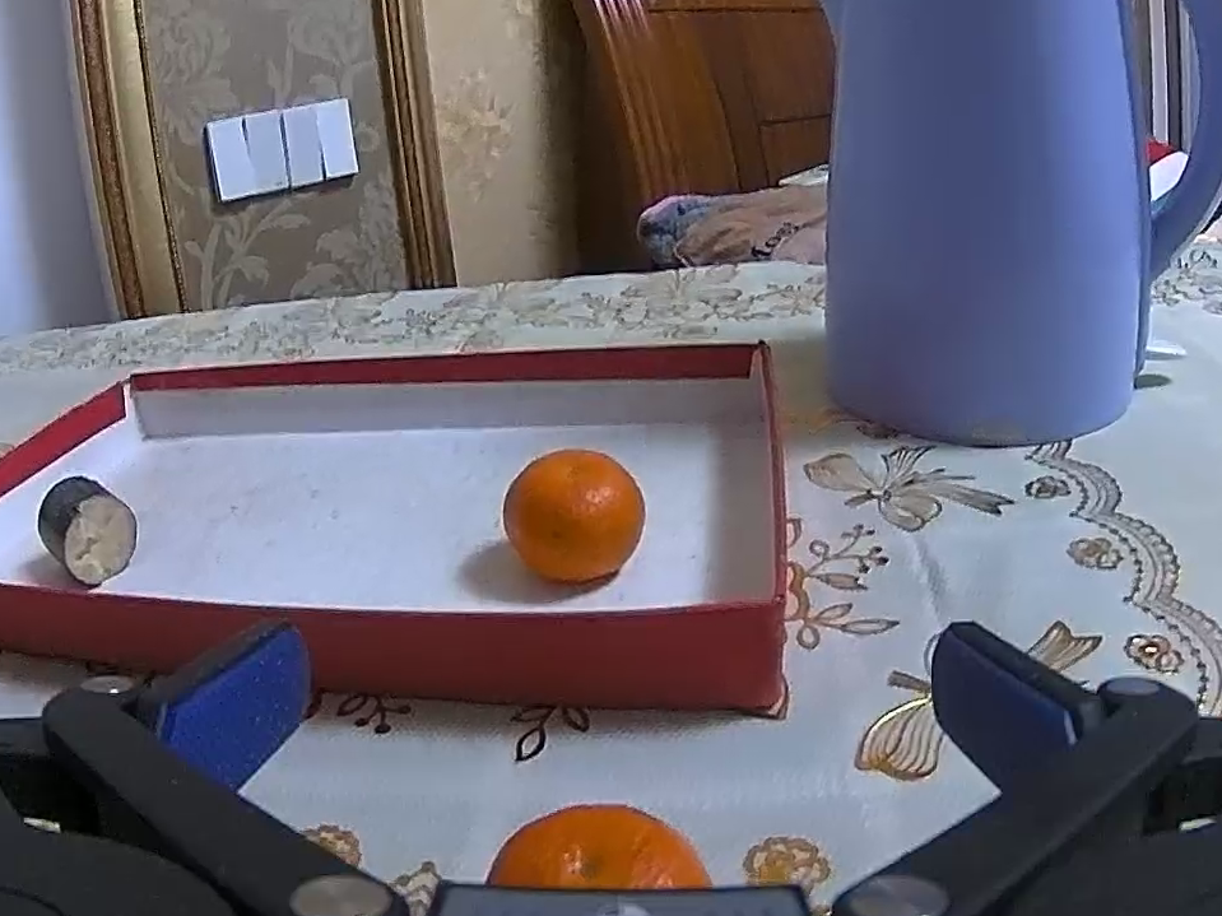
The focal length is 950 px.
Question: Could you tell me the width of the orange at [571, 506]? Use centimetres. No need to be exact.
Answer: Close to 4 cm.

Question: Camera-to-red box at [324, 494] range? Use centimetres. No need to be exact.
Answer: 38 cm, roughly.

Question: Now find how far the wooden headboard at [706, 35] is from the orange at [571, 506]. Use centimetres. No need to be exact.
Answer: Around 120 cm, point to point.

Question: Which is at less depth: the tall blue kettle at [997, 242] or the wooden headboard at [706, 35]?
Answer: the tall blue kettle

